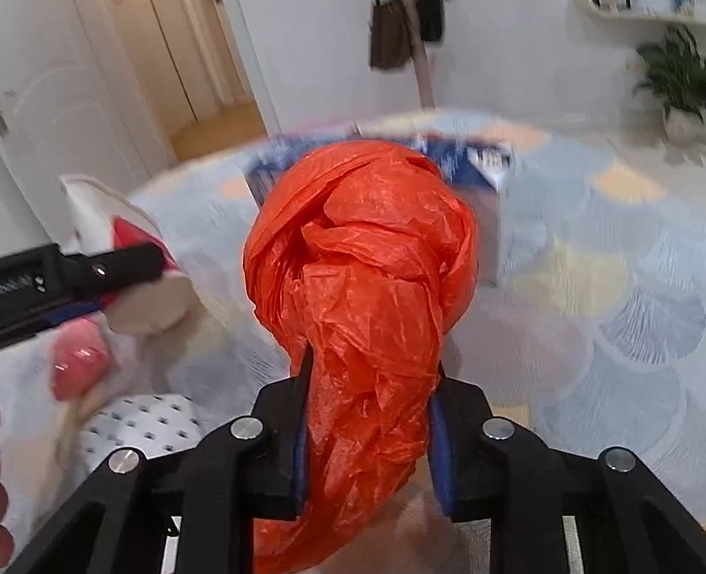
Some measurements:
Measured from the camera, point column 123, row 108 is 176.4 centimeters away.
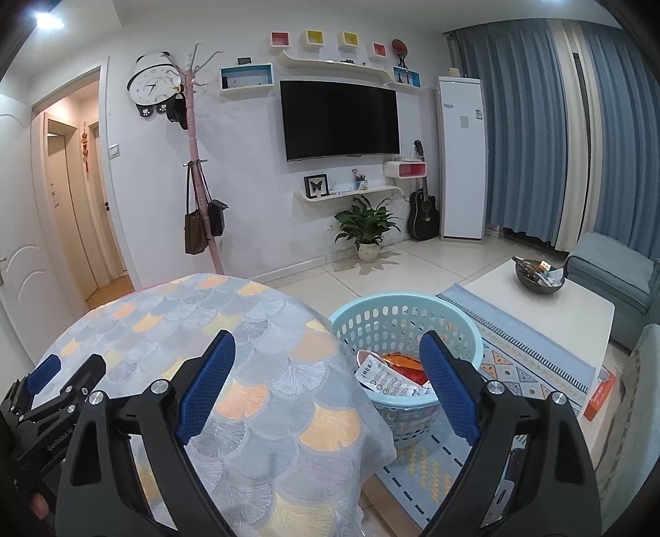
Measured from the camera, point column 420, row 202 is 242.0 centimeters away.
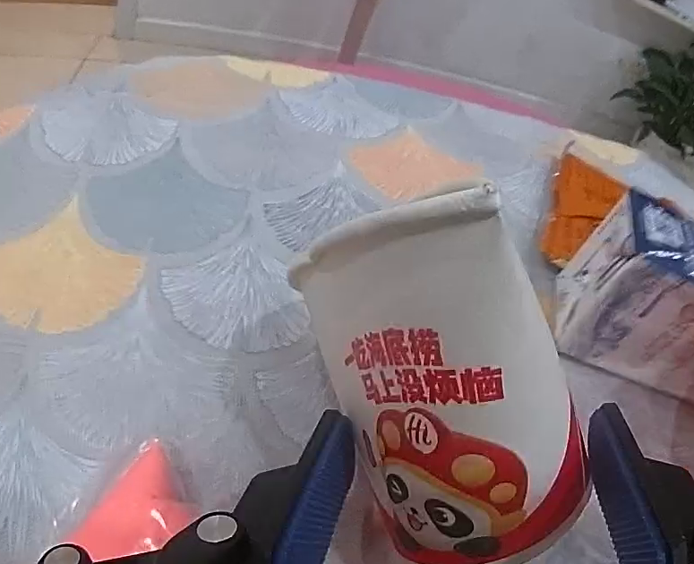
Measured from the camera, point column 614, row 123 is 186.8 centimeters away.
